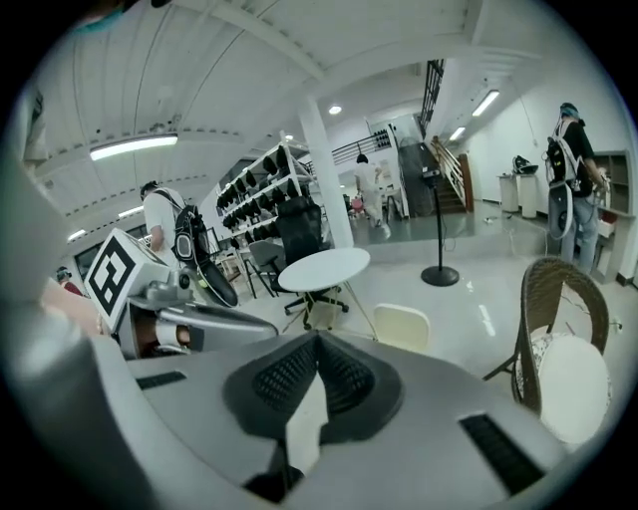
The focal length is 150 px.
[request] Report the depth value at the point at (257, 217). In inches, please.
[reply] Roughly 92.4 inches from the viewpoint.
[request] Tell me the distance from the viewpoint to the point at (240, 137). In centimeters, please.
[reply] It's 230.1 centimeters away.
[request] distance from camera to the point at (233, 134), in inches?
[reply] Approximately 85.1 inches.
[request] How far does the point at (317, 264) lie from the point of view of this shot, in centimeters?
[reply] 82.7 centimeters from the camera.
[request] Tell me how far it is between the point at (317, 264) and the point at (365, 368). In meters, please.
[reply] It comes to 0.761 meters.
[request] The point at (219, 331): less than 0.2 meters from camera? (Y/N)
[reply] Y.
